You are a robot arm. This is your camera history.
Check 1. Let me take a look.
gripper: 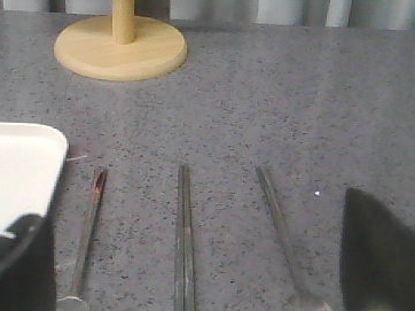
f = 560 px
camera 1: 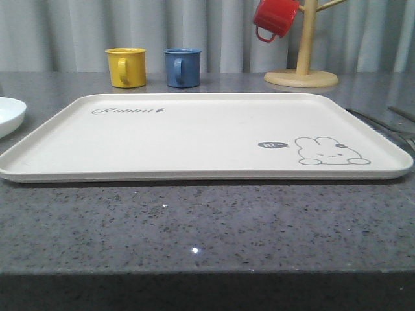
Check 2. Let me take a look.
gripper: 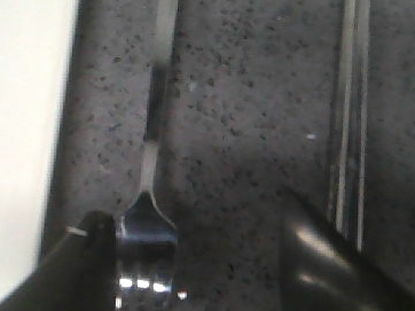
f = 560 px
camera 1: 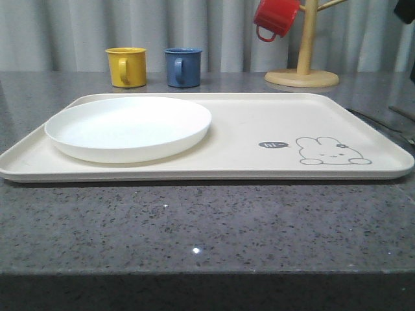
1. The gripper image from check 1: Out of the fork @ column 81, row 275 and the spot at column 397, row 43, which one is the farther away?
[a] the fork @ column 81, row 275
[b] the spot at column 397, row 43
b
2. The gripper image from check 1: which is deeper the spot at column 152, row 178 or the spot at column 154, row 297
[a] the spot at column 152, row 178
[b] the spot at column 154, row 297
a
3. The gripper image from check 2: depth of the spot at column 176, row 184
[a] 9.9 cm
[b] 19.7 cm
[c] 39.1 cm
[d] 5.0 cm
b
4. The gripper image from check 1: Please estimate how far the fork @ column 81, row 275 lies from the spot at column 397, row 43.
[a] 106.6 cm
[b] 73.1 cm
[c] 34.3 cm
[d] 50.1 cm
d
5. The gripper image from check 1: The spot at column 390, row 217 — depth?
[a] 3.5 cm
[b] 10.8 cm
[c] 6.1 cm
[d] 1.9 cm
b
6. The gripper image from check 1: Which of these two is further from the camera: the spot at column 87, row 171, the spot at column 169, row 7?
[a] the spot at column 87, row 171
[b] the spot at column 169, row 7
b
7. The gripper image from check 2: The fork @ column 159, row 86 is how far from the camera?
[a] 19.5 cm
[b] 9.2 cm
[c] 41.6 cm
a
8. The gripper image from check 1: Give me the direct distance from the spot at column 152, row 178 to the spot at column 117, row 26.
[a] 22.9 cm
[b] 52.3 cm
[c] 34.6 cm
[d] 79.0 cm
a
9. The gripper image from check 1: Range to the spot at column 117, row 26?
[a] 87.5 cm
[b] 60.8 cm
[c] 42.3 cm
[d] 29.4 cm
b
